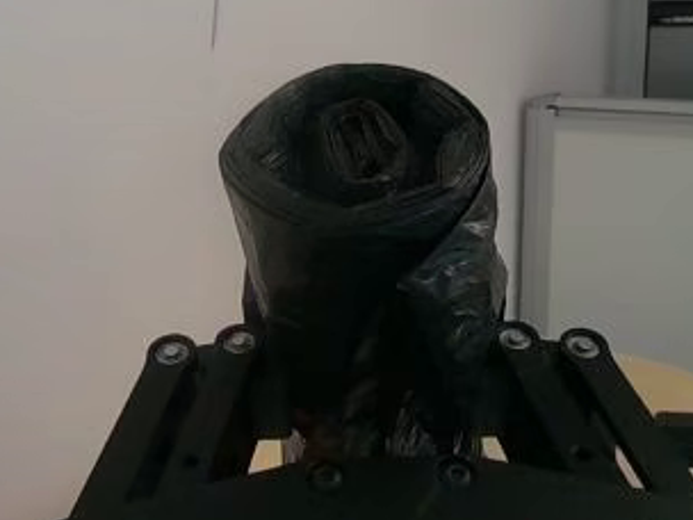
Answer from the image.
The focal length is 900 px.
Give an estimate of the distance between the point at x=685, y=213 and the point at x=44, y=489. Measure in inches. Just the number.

26.1

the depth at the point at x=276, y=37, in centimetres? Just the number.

57.4

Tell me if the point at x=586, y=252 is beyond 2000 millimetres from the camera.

no

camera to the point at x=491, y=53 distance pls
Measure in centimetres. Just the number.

86.5

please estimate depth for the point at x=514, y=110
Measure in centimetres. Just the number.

94.7

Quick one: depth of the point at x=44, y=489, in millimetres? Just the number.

498

